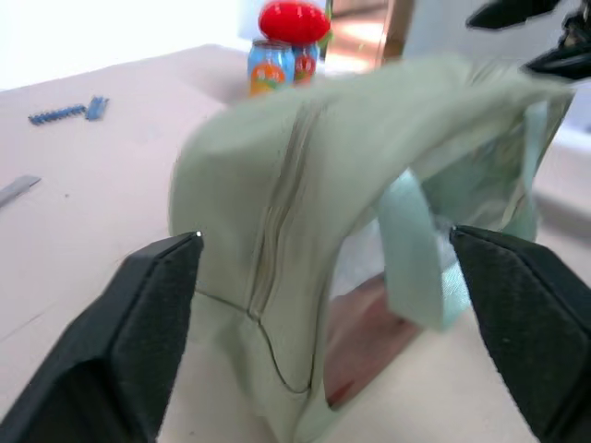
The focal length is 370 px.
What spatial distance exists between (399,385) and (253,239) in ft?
0.470

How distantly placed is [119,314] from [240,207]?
0.240 ft

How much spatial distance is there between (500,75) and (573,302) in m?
0.138

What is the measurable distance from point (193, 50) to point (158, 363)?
2.560 feet

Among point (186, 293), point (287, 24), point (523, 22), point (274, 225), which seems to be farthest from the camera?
point (287, 24)

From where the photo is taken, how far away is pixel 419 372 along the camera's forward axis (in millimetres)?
221

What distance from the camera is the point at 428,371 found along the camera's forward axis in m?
0.223

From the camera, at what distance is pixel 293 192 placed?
0.393 ft

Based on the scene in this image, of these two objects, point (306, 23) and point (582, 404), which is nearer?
point (582, 404)

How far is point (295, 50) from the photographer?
49.4 cm

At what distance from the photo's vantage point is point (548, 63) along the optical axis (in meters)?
0.262

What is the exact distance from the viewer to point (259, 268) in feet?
0.445

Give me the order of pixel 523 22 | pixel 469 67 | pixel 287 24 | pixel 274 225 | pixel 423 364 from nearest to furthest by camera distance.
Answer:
pixel 274 225, pixel 469 67, pixel 423 364, pixel 523 22, pixel 287 24

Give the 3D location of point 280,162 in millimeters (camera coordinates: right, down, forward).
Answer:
(-5, -20, 119)

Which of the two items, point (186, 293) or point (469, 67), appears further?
point (469, 67)

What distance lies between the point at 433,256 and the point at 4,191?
1.163ft

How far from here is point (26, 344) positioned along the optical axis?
0.210 metres

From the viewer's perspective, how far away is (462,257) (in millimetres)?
100

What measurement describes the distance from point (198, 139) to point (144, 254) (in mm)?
68

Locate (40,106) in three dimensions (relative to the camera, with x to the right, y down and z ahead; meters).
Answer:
(-0.322, -0.146, 0.451)

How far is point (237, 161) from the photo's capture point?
0.415 ft

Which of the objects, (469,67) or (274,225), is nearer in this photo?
(274,225)

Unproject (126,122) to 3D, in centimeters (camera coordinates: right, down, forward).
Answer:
(-20.7, -12.2, 43.9)
